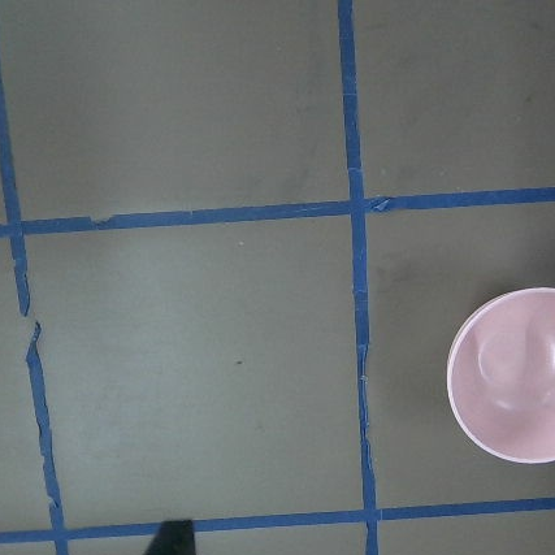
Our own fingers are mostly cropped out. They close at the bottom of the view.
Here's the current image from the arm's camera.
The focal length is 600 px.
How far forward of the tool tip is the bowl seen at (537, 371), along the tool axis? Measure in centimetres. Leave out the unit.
28.8

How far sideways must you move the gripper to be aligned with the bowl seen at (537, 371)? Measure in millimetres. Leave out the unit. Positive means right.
139

